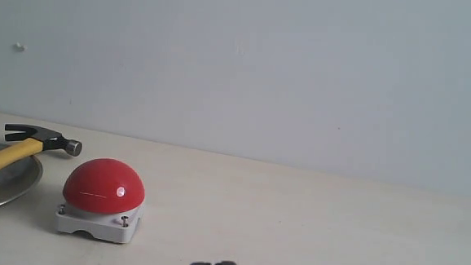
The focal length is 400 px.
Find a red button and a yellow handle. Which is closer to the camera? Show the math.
Red button: pixel (102, 185), depth ≈ 42.7 cm
Yellow handle: pixel (29, 147), depth ≈ 53.4 cm
Compare the depths: 42.7 < 53.4
Answer: red button
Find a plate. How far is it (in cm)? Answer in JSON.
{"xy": [15, 179], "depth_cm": 51.0}
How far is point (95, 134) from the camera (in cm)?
71.5
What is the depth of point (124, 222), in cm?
44.3
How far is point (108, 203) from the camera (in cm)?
43.0
